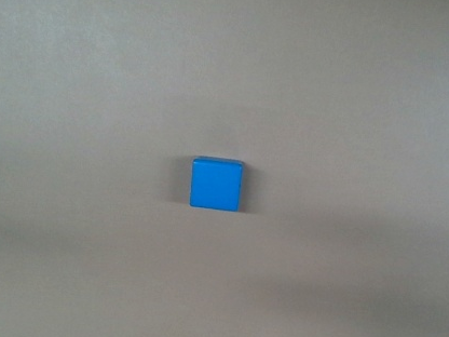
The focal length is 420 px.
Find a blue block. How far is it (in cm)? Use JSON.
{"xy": [217, 177], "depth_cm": 42.8}
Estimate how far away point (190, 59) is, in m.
0.444
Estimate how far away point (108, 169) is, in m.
0.473
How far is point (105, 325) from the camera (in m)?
0.522
